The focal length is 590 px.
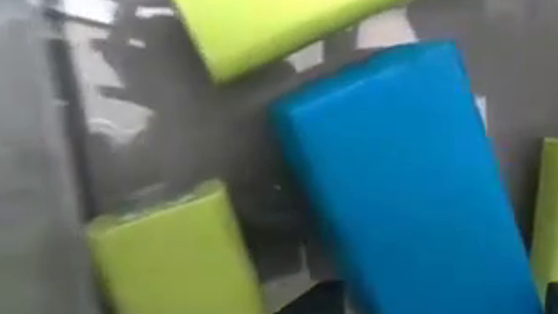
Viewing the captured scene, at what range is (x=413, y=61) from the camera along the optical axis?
91 millimetres

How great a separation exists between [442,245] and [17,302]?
81 mm

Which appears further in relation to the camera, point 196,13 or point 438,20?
point 438,20

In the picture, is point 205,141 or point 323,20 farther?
point 205,141

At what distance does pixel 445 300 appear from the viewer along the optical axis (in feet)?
0.32

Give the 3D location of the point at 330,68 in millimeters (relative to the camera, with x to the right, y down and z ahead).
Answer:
(11, -18, 121)

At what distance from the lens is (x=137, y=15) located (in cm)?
11.6

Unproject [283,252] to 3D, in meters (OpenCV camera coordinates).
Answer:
(0.001, 0.020, 0.126)

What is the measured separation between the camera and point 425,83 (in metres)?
0.09

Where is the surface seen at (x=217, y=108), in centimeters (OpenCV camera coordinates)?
(-1.1, -0.9, 12.0)

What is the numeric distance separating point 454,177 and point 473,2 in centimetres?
4.9

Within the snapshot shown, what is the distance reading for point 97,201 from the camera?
0.12m

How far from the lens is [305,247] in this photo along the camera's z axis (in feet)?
0.42

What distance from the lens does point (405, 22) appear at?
12.3 cm

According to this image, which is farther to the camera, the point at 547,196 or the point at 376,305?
the point at 547,196

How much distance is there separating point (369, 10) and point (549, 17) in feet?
0.17

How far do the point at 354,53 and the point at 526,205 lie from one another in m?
0.06

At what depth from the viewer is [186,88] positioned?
4.67 inches

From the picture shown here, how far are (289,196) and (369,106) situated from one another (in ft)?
0.13

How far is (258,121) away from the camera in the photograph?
122 mm

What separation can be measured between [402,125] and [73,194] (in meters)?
0.06
